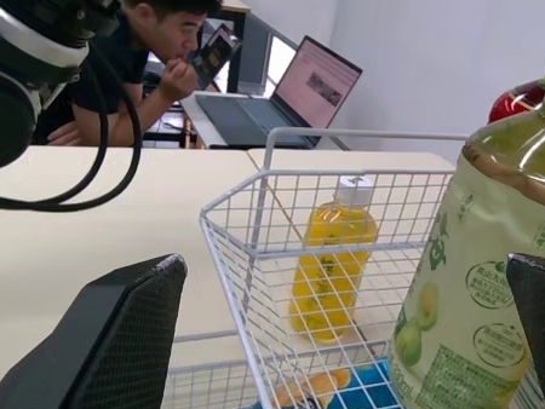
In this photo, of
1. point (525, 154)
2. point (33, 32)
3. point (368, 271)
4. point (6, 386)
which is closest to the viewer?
point (6, 386)

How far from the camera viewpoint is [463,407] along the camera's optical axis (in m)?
0.18

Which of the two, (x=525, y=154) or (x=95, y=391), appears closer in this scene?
(x=95, y=391)

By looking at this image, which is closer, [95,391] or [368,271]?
[95,391]

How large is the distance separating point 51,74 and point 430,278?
0.23m

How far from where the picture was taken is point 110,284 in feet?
0.25

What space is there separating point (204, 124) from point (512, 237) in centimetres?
106.9

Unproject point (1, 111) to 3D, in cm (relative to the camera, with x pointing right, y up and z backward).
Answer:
(-13.6, 4.7, -25.3)

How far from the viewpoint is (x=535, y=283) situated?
0.283 feet

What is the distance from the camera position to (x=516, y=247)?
0.509ft

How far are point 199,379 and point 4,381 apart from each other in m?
0.34

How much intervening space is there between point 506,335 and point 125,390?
147 millimetres

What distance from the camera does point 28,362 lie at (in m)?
0.06

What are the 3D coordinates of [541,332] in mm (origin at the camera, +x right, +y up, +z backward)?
(51, -24, -84)

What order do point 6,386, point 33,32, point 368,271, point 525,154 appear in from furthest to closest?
point 368,271
point 33,32
point 525,154
point 6,386

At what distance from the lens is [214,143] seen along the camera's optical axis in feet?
3.56

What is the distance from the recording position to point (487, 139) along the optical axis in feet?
0.53

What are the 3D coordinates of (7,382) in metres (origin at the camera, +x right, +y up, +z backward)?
(-0.033, -0.022, -0.061)

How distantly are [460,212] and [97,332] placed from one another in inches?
5.56

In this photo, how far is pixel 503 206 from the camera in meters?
0.15

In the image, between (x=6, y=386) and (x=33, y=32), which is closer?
(x=6, y=386)

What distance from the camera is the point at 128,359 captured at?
7.2 centimetres

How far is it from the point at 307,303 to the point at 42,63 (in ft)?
0.94
